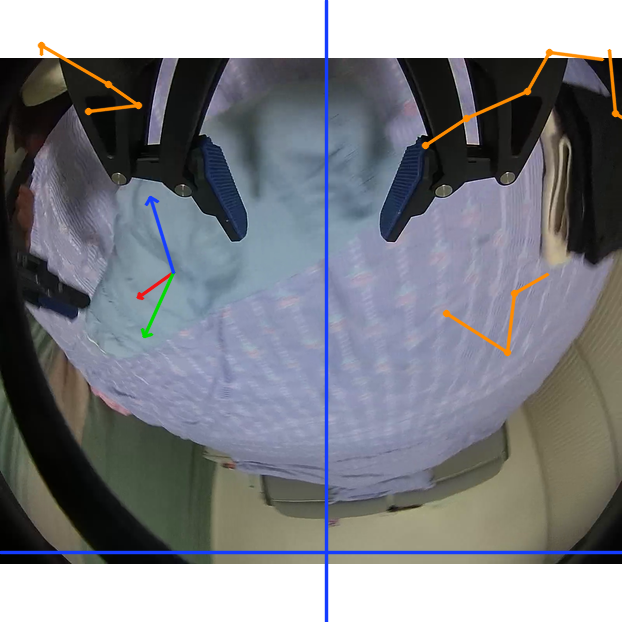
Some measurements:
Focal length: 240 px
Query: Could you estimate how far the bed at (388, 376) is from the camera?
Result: 16.1 inches
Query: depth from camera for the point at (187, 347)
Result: 14.2 inches
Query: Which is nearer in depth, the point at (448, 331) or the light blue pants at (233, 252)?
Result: the light blue pants at (233, 252)
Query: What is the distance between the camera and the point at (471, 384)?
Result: 18.3 inches
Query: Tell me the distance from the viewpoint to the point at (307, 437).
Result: 24.7 inches
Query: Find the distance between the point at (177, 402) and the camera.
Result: 20.3 inches
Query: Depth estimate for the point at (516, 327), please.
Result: 13.4 inches
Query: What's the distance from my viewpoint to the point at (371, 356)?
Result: 14.3 inches
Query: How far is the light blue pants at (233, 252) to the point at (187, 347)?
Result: 10.1 inches
